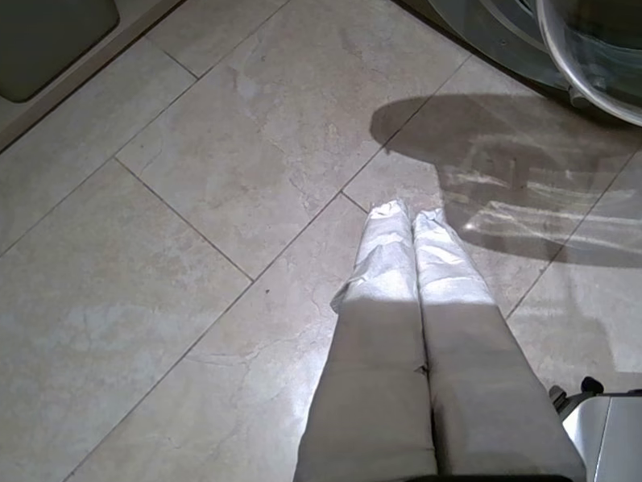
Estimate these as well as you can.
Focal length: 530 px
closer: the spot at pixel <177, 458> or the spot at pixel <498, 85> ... spot at pixel <177, 458>
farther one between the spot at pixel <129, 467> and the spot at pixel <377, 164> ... spot at pixel <377, 164>
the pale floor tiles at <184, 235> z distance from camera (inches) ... 35
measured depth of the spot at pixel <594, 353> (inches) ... 30
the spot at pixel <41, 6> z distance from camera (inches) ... 33
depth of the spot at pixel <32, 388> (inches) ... 32
